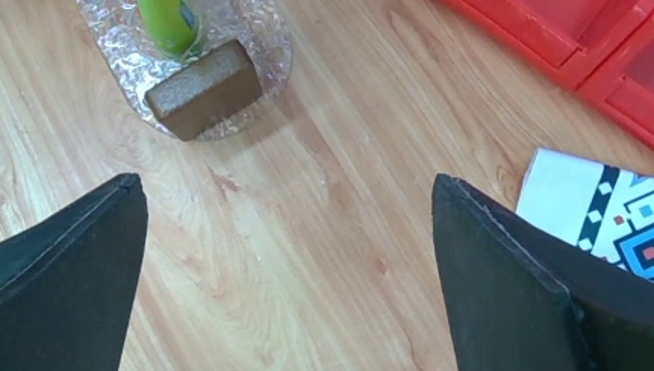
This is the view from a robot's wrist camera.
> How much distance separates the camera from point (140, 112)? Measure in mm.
414 millimetres.
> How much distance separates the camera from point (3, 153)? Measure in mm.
413 millimetres.
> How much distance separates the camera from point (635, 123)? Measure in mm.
395 millimetres.
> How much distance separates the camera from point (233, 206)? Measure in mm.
416 millimetres.
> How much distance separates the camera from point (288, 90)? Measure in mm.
423 millimetres.
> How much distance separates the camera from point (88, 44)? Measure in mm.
421 millimetres.
